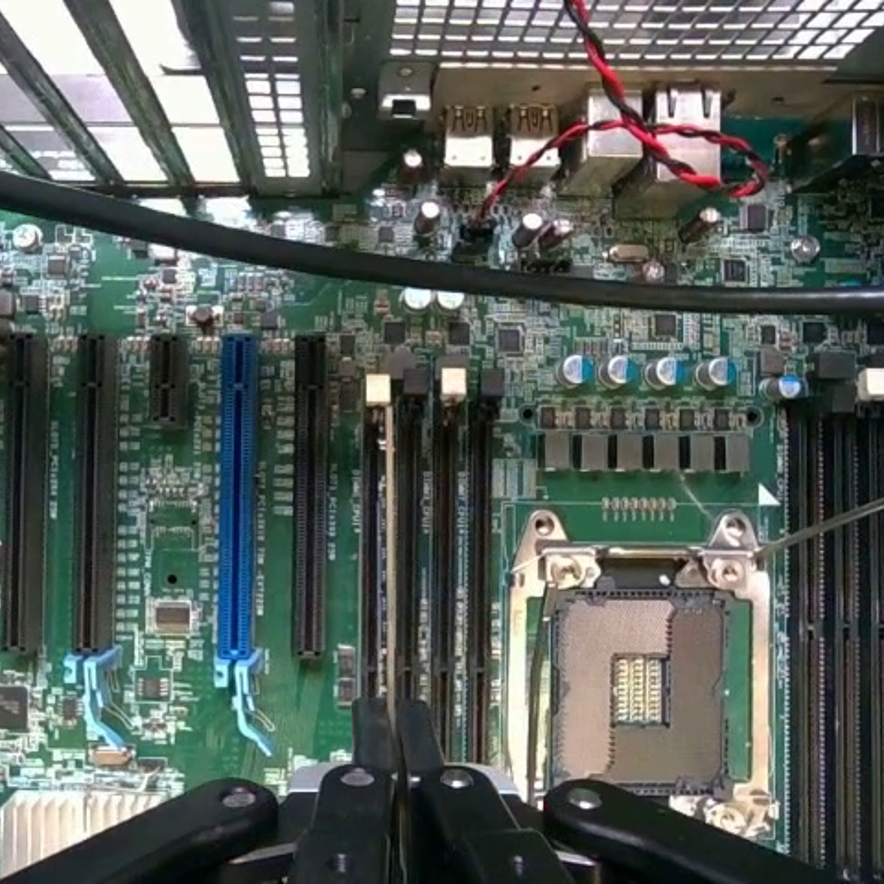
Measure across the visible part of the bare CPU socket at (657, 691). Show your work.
Real size ≈ 4.9 cm
Endpoints: (553, 690), (723, 692)
Size in pixels = √((723 - 553)² + (692 - 690)²) = 170 px
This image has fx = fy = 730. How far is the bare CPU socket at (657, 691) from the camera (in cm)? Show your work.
Depth = focal length × real size / size in pixels = 730 × 4.9 / 170 = 21.0 cm
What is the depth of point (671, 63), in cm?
17.5
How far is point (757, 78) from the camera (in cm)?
18.0
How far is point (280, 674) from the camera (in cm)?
20.8
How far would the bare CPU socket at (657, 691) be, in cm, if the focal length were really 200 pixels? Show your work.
Depth = focal length × real size / size in pixels = 200 × 4.9 / 170 = 5.8 cm
